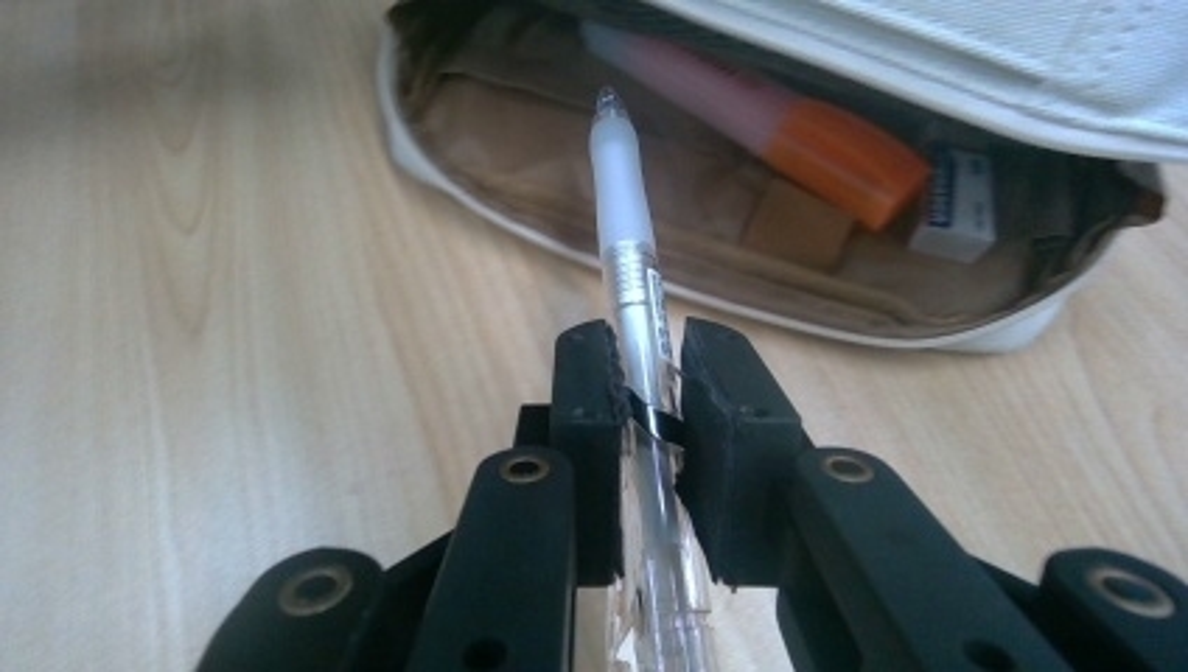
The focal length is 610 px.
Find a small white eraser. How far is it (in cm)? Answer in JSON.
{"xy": [962, 197], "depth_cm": 17.0}
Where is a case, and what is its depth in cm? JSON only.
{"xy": [729, 211], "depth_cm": 18.4}
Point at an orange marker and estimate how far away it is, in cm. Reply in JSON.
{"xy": [813, 138], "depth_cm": 16.9}
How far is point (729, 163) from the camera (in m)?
0.190
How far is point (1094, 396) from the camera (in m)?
0.158
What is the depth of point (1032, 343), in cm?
16.6
